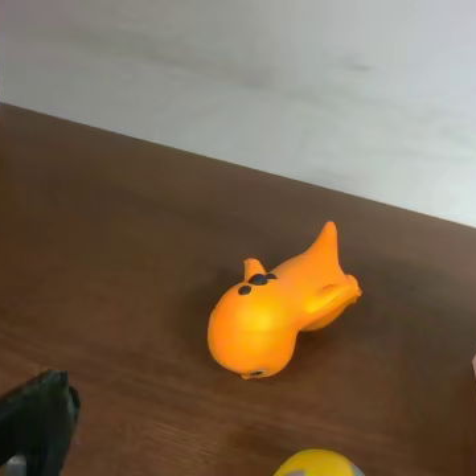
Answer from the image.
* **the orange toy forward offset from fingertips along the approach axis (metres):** 0.178
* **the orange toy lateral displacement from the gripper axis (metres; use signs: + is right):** 0.004
